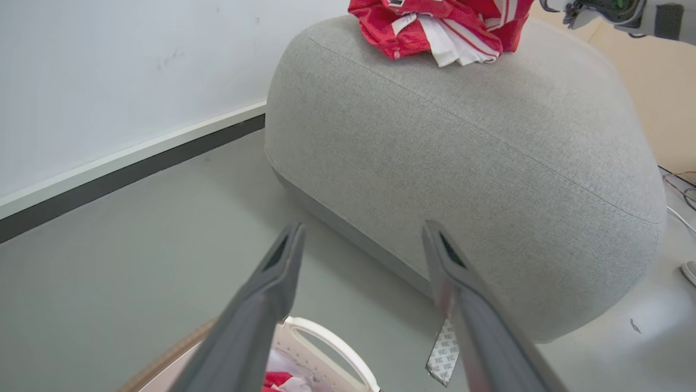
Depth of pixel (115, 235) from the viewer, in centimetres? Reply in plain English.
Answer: Looking through the camera, pixel (115, 235) is about 47.1 centimetres away.
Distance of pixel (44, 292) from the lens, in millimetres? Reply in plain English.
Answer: From the lens, pixel (44, 292) is about 386 millimetres away.
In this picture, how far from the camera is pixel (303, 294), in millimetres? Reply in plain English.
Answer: Seen from the camera, pixel (303, 294) lies at a depth of 474 millimetres.
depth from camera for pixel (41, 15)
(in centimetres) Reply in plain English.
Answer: The estimated depth of pixel (41, 15) from the camera is 34.0 centimetres.
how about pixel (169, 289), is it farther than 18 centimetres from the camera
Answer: yes
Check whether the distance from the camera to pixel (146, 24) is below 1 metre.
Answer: yes
